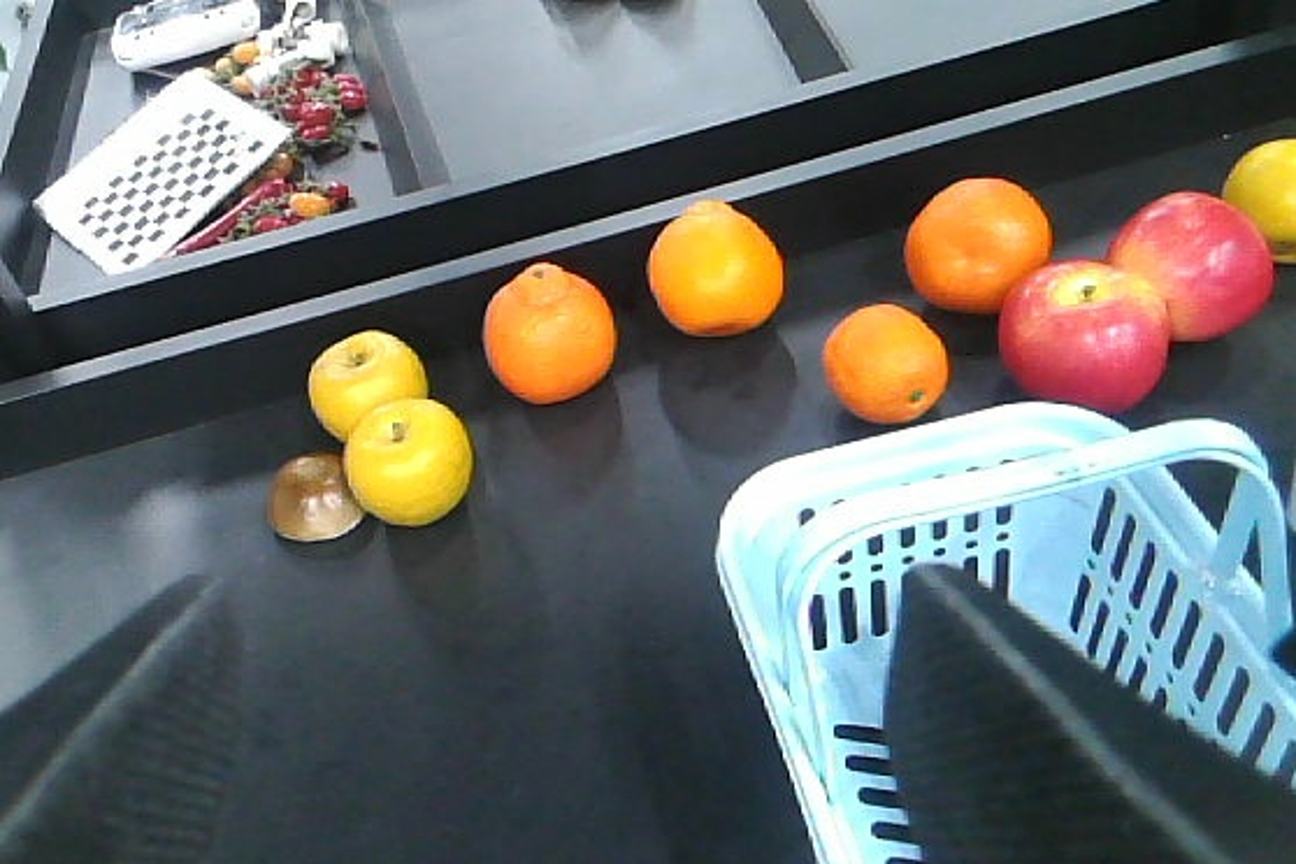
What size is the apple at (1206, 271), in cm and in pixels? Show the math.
Physical size: about 8.9 cm
Edges: (1150, 203), (1246, 320)
Size in pixels = sqrt((1246 - 1150)^2 + (320 - 203)^2) = 151 px
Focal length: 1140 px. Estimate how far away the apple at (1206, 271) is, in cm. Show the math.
Depth = focal length * physical size / size in pixels = 1140 * 8.9 / 151 = 67.2 cm
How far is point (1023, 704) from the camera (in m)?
0.091
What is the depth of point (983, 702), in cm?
9.8
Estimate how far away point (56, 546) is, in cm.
78.5
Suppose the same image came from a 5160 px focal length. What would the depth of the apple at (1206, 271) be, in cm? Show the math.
Depth = focal length * physical size / size in pixels = 5160 * 8.9 / 151 = 304.1 cm
